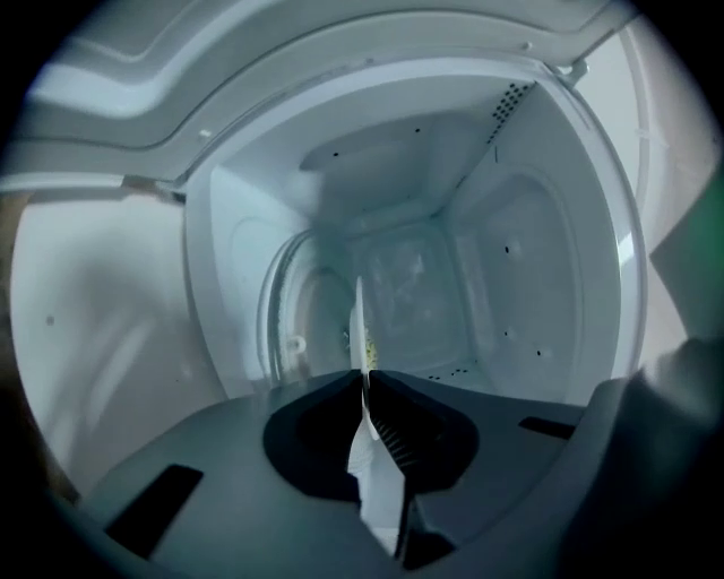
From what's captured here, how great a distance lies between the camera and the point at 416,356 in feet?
0.972

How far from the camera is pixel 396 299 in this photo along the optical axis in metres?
0.294

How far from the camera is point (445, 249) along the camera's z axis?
0.275 metres

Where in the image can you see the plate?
(358, 314)

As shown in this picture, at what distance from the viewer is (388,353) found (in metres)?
0.302

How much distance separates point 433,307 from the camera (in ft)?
0.944

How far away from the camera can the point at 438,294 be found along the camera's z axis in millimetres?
285

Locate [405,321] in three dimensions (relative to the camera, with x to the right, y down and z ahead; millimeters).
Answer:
(76, 61, 296)

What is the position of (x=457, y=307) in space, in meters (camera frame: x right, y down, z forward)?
(0.169, 0.035, 0.281)

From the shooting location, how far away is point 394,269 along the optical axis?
0.290 meters

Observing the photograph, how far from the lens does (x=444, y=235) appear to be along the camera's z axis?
272mm
